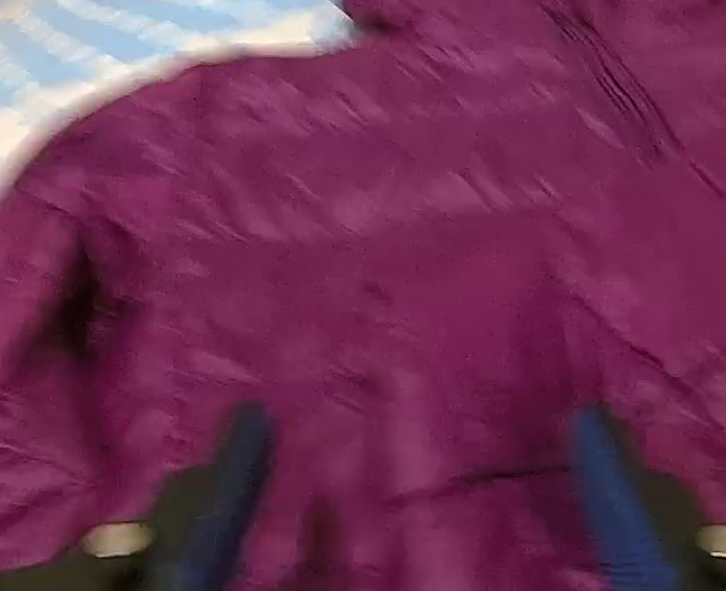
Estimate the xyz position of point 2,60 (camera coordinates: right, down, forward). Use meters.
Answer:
(-0.380, -0.233, 0.562)

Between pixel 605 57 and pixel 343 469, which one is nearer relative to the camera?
pixel 343 469

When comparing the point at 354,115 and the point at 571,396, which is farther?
the point at 354,115

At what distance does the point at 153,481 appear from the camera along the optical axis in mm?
163

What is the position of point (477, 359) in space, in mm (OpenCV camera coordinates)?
(30, 17, 167)

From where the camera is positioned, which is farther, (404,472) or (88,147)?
(88,147)

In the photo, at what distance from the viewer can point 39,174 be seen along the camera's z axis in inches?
10.40

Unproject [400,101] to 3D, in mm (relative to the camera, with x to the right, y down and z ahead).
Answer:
(15, -79, 255)

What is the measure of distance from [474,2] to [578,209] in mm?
163

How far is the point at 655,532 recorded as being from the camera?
7.6cm

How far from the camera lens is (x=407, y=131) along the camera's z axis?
244 millimetres

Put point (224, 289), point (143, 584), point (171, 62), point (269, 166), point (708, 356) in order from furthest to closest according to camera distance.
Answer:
point (171, 62) > point (269, 166) > point (224, 289) > point (708, 356) > point (143, 584)

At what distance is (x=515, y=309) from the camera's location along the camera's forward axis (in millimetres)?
176

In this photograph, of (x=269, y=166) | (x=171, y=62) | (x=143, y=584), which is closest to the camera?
(x=143, y=584)

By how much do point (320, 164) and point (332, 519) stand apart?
0.453 feet

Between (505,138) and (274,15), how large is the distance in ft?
0.853

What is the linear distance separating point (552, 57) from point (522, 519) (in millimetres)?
209

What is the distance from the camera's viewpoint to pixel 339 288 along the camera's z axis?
199mm

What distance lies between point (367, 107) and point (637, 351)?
15.3cm

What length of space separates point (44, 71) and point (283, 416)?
1.500 ft

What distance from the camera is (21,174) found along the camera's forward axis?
27.0cm

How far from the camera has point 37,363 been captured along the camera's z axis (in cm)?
18.4

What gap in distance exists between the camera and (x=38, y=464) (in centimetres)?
16.5
